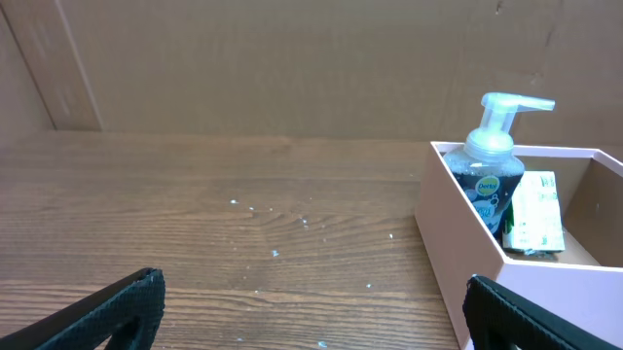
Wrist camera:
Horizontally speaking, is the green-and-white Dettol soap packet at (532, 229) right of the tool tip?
yes

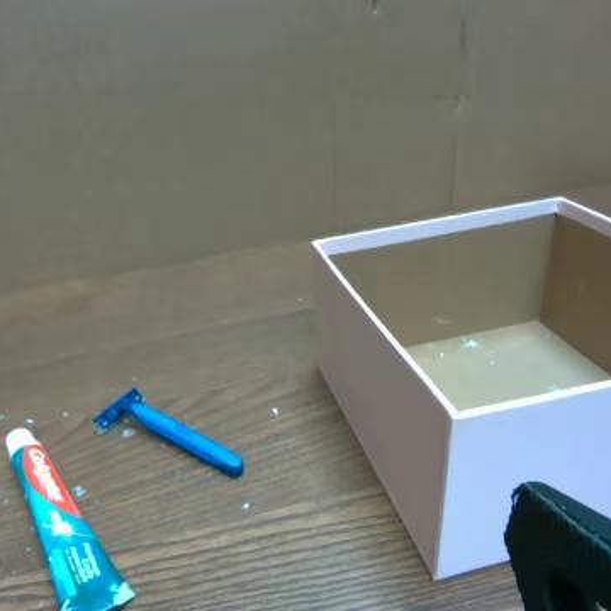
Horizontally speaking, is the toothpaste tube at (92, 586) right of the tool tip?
no

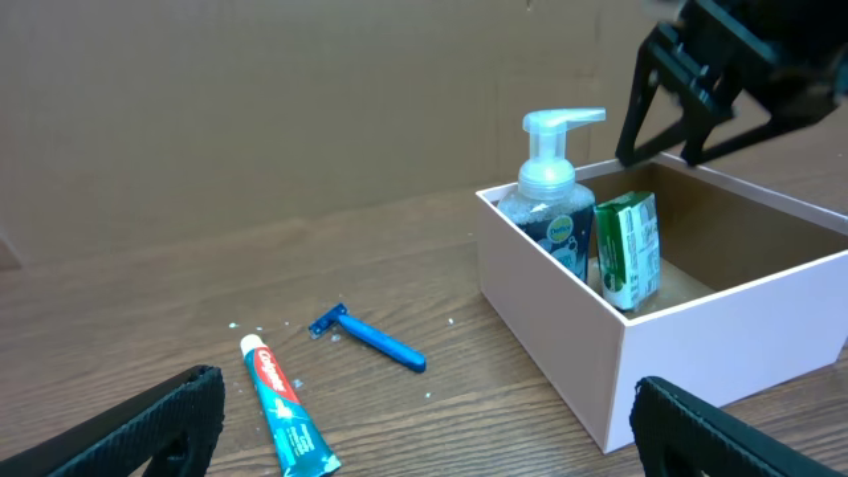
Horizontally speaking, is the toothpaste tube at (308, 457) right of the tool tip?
no

